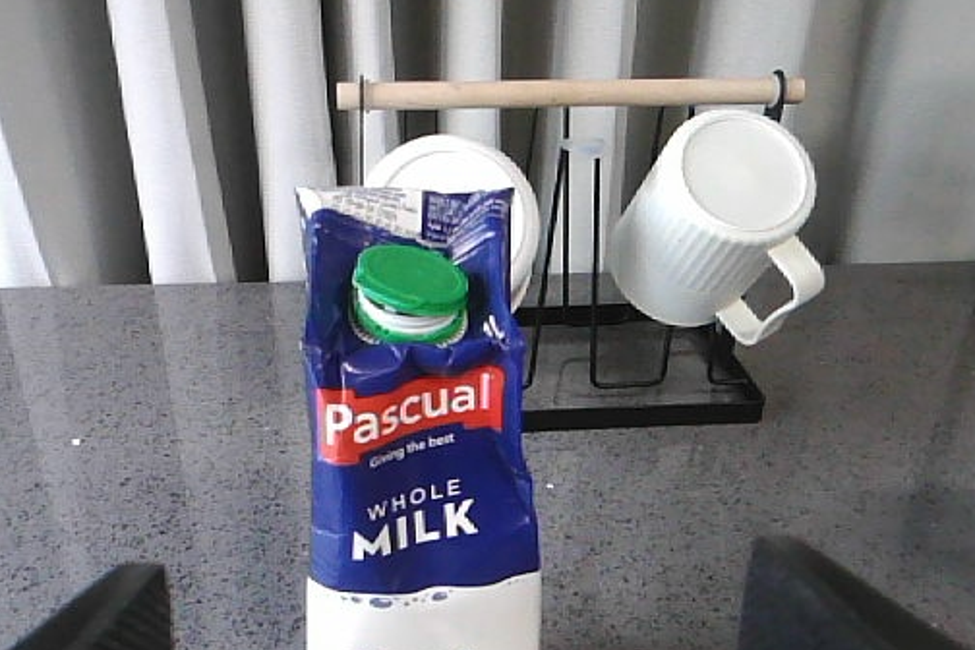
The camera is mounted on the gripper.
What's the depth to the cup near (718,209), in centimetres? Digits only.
44.5
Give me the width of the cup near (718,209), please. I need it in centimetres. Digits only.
9.8
